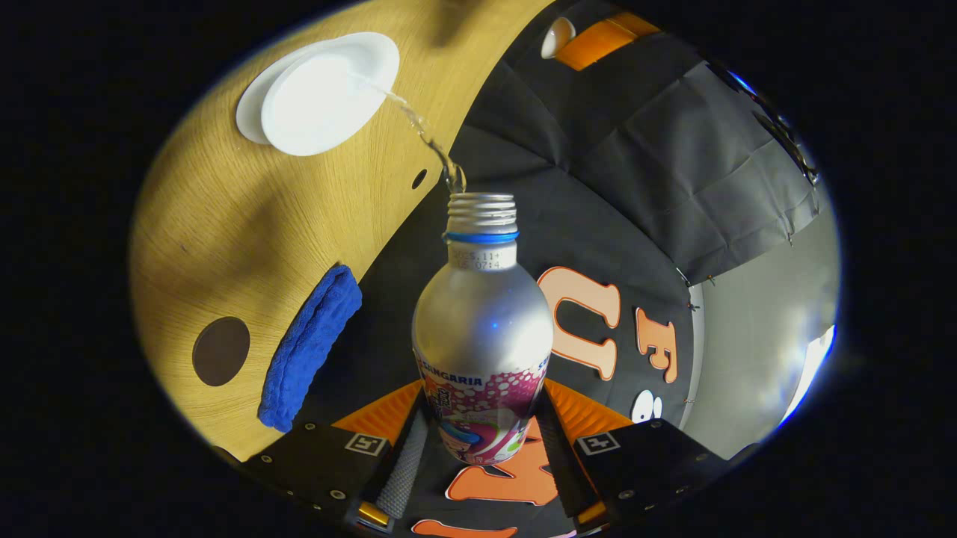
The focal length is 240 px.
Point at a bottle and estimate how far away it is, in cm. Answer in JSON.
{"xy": [481, 329], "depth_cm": 8.2}
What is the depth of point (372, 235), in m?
0.428
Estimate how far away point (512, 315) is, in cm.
8.5
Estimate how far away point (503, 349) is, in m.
0.082
